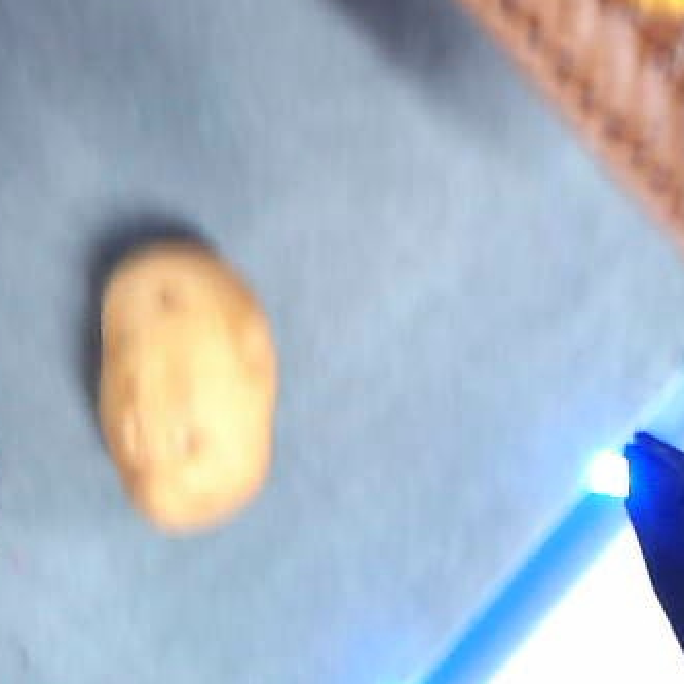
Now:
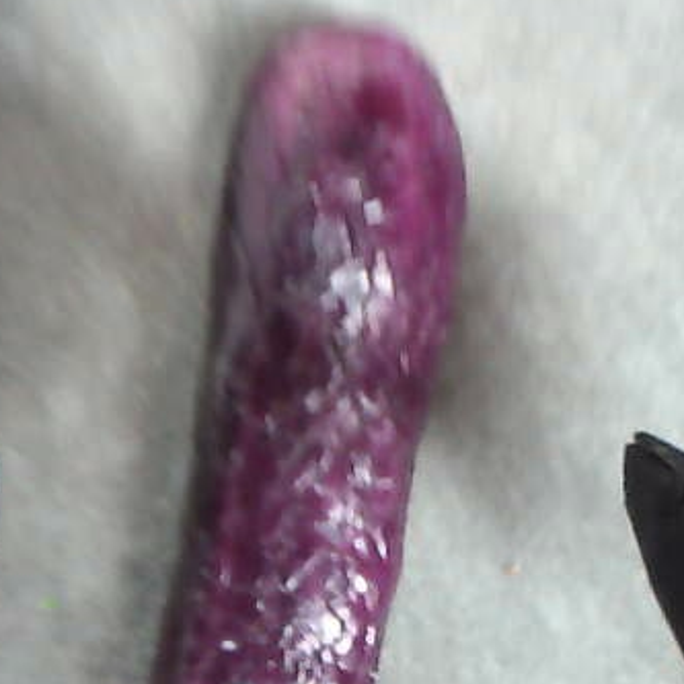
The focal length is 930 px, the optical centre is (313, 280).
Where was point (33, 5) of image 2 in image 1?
out of view
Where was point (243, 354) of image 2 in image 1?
out of view
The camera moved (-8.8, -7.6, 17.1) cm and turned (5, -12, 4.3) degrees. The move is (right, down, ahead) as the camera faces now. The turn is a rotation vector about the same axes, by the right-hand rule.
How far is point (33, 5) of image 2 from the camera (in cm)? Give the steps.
Same point in image 1: out of view, so can't triangulate
Estimated depth ≈ 18.4 cm
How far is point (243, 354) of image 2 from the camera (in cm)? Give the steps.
Same point in image 1: out of view, so can't triangulate
Estimated depth ≈ 14.7 cm
